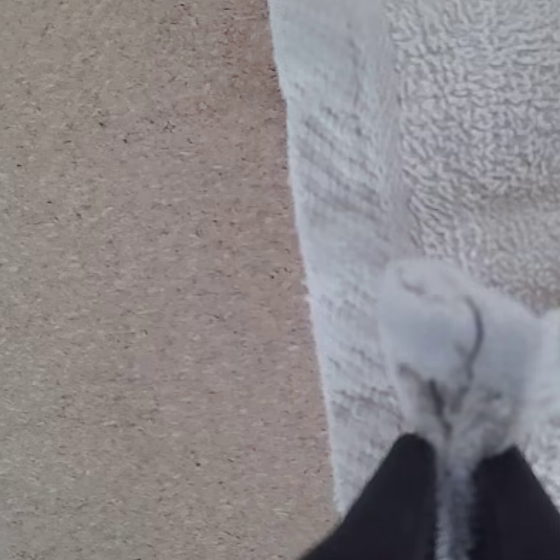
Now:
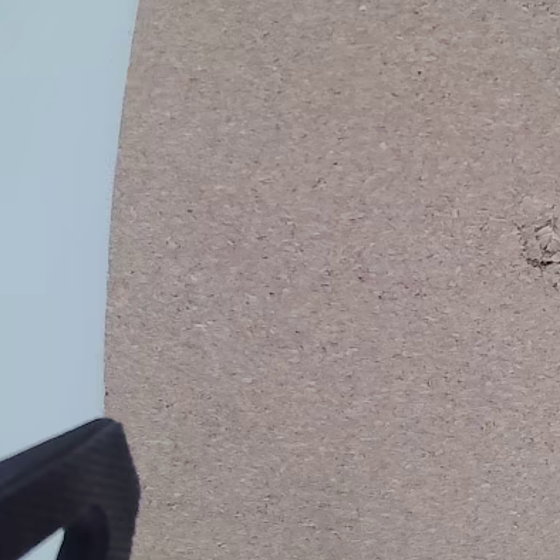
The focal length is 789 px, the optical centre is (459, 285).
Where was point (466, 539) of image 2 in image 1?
[289, 418]
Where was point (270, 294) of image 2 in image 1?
[17, 165]
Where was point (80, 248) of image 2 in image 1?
out of view
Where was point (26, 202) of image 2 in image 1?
out of view
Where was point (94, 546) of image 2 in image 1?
on the gripper
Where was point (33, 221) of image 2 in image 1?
out of view
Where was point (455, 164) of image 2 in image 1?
out of view
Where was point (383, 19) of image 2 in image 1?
out of view
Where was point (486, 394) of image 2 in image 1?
[270, 232]
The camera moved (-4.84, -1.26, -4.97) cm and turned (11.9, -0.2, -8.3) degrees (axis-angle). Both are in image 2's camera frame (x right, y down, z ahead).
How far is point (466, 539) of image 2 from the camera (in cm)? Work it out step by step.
Match in image 1: (289, 418)
Lens distortion: too large to triangulate
Depth by eye ~ 22.0 cm
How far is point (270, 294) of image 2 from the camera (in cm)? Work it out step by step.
Match in image 1: (17, 165)
Lens distortion: too large to triangulate
Depth by eye ~ 20.6 cm
